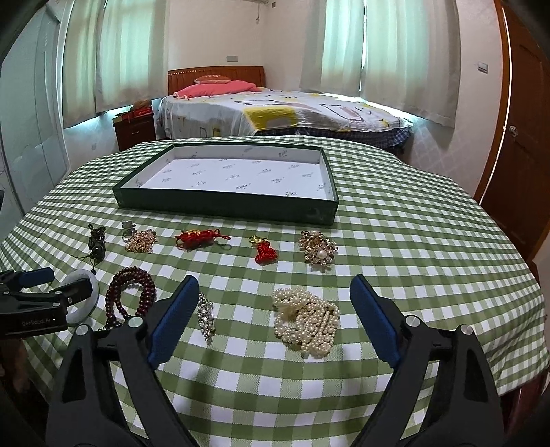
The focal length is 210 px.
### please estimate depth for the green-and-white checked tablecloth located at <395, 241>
0.236 m.

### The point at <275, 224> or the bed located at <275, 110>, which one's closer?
The point at <275, 224>.

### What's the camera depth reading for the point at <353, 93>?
1.608 m.

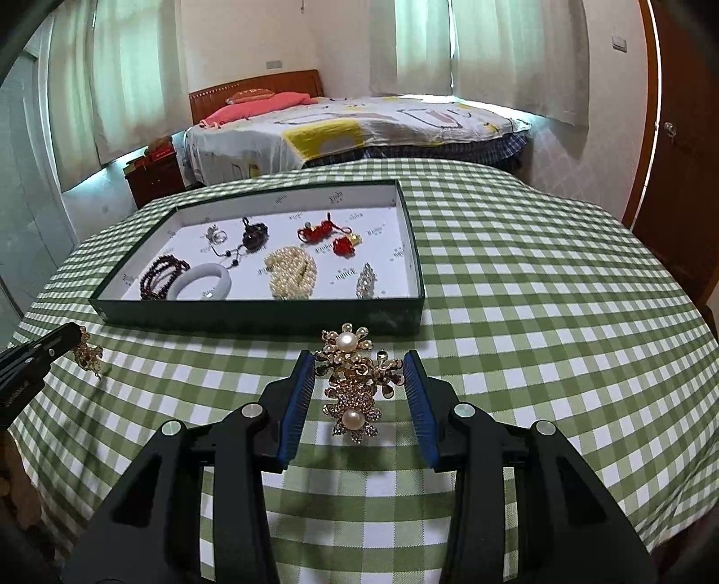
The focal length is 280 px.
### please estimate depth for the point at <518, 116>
1.214 m.

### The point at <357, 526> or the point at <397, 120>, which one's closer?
The point at <357, 526>.

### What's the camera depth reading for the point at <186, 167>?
1.900 m.

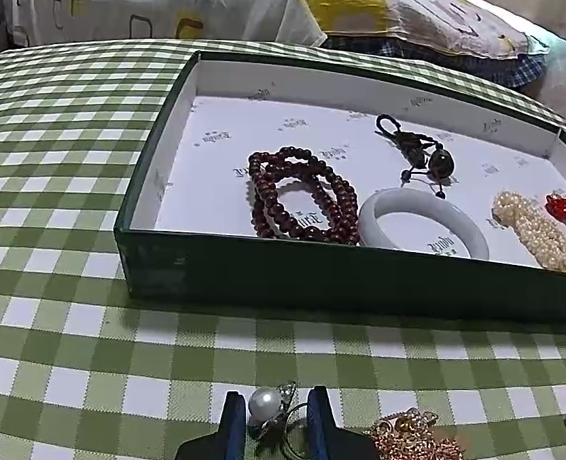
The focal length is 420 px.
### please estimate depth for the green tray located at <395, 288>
0.151 m.

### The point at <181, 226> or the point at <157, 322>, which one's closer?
The point at <157, 322>.

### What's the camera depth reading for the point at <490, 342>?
0.161 m.

